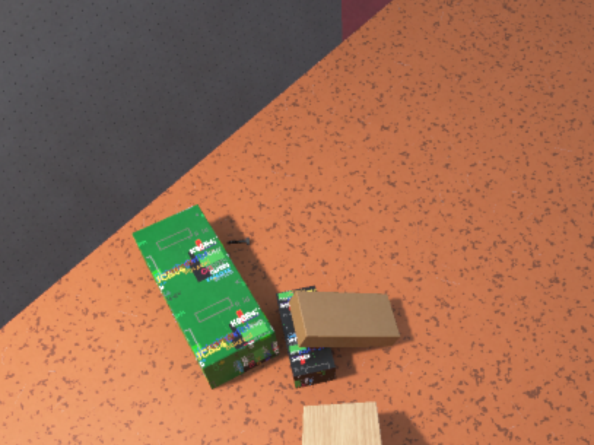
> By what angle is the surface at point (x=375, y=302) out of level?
about 25°
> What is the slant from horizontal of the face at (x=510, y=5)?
about 0°
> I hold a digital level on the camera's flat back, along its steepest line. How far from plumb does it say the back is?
about 54°
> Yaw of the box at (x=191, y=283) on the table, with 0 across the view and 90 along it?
about 62°
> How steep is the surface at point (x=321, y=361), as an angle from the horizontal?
about 1°
